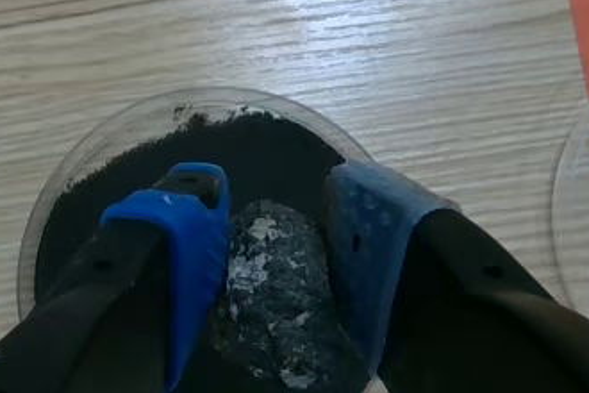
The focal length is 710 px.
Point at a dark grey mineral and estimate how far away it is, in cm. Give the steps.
Location: (277, 297)
Endpoints: (242, 211), (297, 391)
Span in pixels = sqrt((297 - 242)**2 + (391 - 211)**2) = 188 px
True span ~ 3.8 cm
Distance from the camera = focal length * true span / span in pixels = 710 * 3.8 / 188 = 14.4 cm
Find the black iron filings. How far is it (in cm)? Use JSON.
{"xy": [252, 150], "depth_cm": 17.3}
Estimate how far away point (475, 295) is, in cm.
9.7
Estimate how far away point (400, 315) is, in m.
0.120
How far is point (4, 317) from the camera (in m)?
0.169
